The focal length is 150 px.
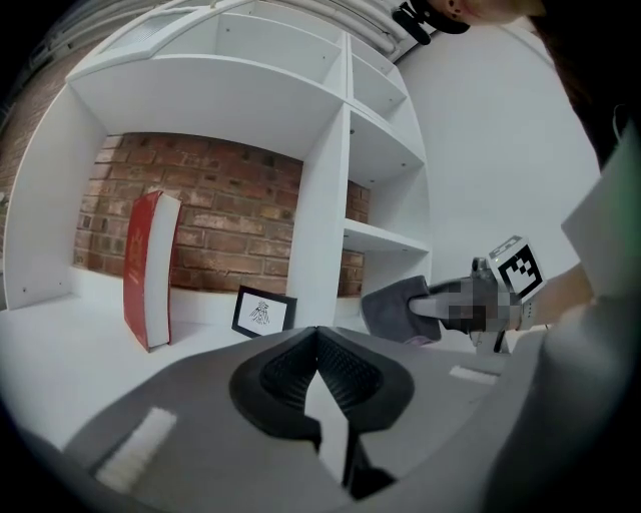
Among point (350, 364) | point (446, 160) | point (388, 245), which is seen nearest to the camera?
point (350, 364)

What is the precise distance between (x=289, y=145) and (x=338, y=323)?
54.6 cm

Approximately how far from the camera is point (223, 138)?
0.328 meters

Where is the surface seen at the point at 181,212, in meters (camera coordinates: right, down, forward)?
(-0.400, -0.121, 0.343)

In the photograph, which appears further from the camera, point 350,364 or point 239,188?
point 239,188

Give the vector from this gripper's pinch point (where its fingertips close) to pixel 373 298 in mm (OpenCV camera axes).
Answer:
(90, 26, 148)

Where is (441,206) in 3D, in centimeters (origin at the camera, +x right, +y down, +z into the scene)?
(59.1, -23.0, 59.5)

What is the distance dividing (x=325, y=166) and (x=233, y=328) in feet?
1.367

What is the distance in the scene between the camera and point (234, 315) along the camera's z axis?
0.329m

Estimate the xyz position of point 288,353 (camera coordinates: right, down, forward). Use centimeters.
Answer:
(-1.6, 5.5, 7.4)

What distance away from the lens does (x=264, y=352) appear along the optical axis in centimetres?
6.9

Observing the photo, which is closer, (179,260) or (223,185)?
(179,260)

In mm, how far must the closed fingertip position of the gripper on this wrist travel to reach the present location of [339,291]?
489

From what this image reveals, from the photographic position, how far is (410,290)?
0.215 metres

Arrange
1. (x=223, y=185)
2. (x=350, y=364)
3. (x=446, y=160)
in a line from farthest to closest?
(x=446, y=160) > (x=223, y=185) > (x=350, y=364)

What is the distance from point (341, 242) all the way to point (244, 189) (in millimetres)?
391

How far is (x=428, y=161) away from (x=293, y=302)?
0.956 metres

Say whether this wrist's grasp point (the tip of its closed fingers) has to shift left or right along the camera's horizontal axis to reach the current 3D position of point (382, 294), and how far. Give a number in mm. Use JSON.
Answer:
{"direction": "right", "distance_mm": 103}

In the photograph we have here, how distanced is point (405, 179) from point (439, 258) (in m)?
0.433

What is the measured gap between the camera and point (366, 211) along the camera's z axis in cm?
65.0

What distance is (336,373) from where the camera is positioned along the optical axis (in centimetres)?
8.1

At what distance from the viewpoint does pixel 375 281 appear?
47.0cm

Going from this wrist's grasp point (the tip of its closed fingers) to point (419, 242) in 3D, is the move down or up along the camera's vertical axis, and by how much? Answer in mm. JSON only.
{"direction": "up", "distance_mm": 79}

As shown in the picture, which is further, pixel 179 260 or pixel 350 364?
pixel 179 260

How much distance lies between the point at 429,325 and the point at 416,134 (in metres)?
0.544

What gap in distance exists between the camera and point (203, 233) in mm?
375

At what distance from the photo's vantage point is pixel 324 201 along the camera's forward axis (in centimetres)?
24.8
